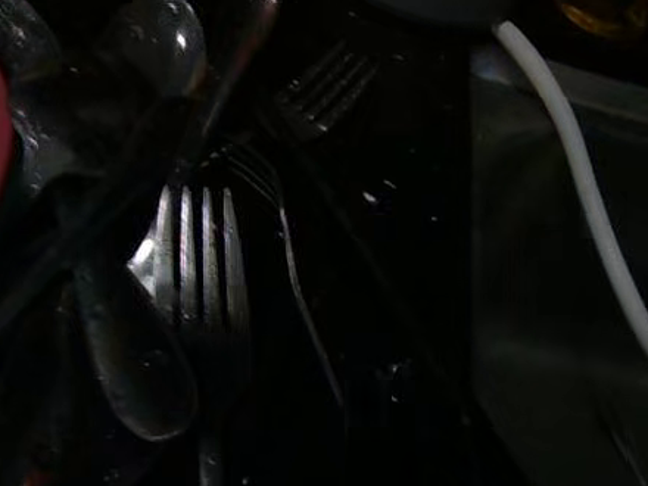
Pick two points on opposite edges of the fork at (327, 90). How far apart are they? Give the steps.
Physical span ≈ 2.2 cm
Edges: (308, 69), (346, 112)
Span in pixels = √((346 - 308)² + (112 - 69)²) = 57 px
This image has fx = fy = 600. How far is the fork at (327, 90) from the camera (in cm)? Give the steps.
Depth = focal length × physical span / span in pixels = 600 × 2.2 / 57 = 23.2 cm
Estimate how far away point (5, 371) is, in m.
0.133
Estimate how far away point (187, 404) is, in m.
0.132
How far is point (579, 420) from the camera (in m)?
0.448
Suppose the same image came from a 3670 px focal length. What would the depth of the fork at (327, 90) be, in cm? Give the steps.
Depth = focal length × physical span / span in pixels = 3670 × 2.2 / 57 = 141.6 cm
